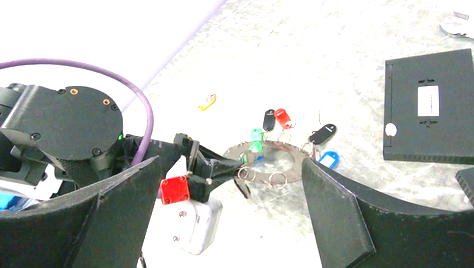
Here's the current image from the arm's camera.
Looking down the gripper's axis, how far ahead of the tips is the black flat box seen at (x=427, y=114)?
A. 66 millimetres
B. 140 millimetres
B.

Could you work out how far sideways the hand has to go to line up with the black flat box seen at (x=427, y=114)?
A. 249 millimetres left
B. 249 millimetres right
B.

